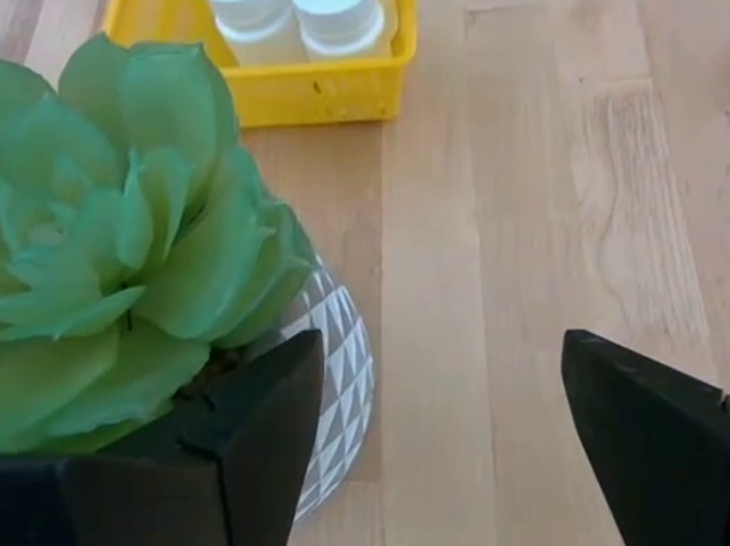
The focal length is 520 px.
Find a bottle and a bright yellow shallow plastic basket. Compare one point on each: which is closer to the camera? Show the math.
Bottle: pixel (341, 11), depth ≈ 21.5 cm
Bright yellow shallow plastic basket: pixel (341, 91), depth ≈ 24.6 cm
Comparison: 21.5 < 24.6
Answer: bottle
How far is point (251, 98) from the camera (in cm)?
25.0
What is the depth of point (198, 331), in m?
0.085
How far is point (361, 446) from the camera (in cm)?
21.9
